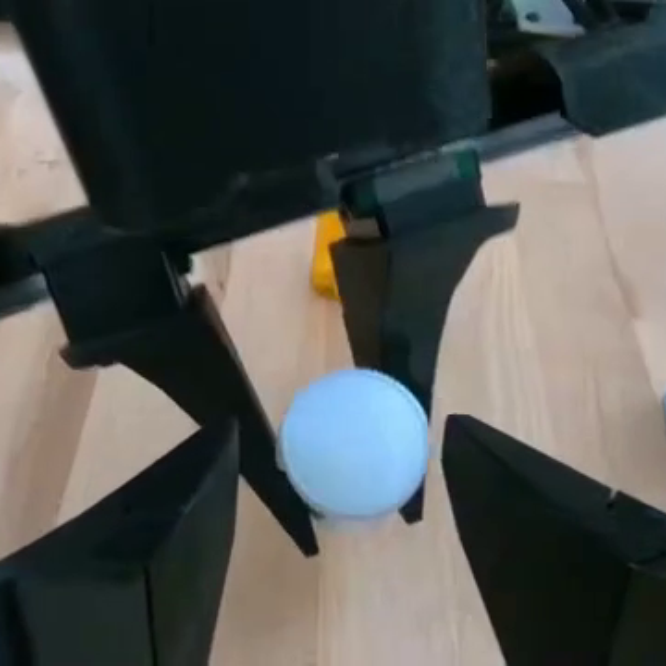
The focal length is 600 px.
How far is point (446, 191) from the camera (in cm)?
12.7
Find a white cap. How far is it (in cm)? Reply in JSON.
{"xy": [356, 450], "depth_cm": 10.2}
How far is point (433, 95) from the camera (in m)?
0.064
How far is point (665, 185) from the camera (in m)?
0.331
